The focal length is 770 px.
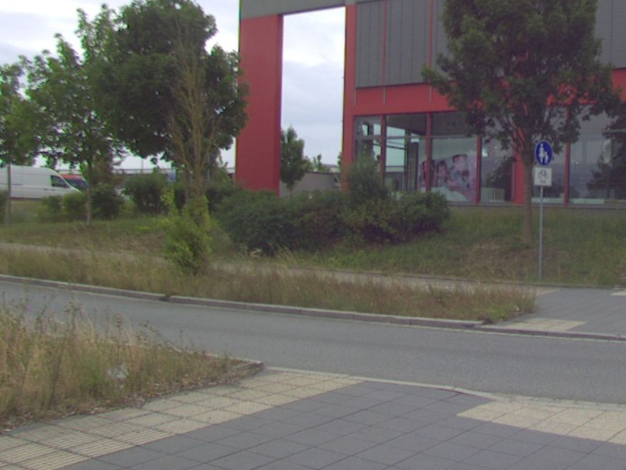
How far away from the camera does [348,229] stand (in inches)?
887

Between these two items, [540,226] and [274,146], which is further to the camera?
[274,146]

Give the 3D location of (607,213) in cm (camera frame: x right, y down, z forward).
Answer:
(828, -58, 2084)

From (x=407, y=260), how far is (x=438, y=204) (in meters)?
2.86

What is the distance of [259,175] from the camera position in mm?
35249

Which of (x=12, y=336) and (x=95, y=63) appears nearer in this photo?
(x=12, y=336)

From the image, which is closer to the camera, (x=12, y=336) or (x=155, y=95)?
(x=12, y=336)

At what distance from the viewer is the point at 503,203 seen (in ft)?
88.8

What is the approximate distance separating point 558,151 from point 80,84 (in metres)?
18.1

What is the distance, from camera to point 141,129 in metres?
28.0

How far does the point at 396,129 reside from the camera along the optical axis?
37255 millimetres

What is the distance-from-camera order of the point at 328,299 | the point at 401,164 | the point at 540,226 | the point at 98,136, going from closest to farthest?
the point at 328,299, the point at 540,226, the point at 98,136, the point at 401,164

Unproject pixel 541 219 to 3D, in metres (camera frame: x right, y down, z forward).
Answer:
(6.95, -0.47, 22.89)

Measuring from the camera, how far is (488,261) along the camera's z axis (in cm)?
1918

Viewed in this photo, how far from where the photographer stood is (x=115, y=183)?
147 ft

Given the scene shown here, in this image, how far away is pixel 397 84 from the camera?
3023cm

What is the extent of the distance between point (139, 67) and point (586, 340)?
1880cm

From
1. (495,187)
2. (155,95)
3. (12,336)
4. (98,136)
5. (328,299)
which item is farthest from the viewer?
(98,136)

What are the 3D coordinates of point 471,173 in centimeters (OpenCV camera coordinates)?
(596, -227, 2870)

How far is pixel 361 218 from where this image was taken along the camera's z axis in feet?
71.9

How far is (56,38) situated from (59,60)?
70.3 inches

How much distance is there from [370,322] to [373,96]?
2031 cm

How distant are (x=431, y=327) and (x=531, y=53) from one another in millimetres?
11088
